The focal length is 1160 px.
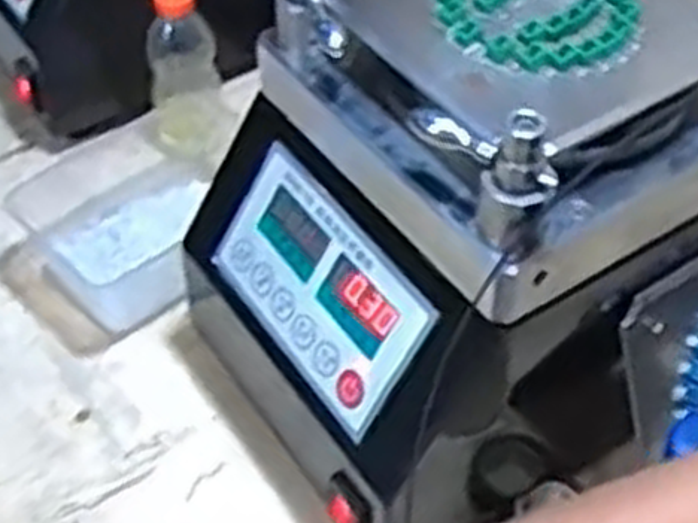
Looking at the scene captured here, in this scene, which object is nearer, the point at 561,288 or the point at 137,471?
the point at 561,288

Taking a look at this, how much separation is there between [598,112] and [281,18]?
0.609 feet

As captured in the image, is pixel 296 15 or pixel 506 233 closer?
pixel 506 233

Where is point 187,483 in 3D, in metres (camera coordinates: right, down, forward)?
(-0.099, 0.134, 0.728)

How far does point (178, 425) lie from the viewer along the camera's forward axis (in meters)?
0.749

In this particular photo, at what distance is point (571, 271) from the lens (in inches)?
21.78

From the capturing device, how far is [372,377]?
610 mm

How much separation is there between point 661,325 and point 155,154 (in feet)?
1.522

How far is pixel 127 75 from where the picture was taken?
3.079 feet

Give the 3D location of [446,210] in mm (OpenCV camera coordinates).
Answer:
(47, -25, 556)

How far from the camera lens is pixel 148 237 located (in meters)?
0.868

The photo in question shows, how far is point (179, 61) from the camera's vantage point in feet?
2.908

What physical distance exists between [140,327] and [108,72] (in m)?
0.235

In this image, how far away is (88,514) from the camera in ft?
2.360

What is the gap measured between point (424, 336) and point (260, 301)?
0.123 meters

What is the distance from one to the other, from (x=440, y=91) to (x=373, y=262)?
103 mm

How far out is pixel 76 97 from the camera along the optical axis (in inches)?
36.16

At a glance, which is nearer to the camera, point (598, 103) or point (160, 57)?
point (598, 103)

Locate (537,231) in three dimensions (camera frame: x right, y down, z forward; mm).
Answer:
(86, -14, 530)

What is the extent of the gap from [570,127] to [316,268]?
0.559ft

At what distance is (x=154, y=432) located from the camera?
74.7 cm

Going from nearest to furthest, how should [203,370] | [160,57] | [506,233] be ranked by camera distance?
[506,233] → [203,370] → [160,57]

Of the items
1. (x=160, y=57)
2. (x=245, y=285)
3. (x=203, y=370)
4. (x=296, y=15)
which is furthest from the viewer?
(x=160, y=57)
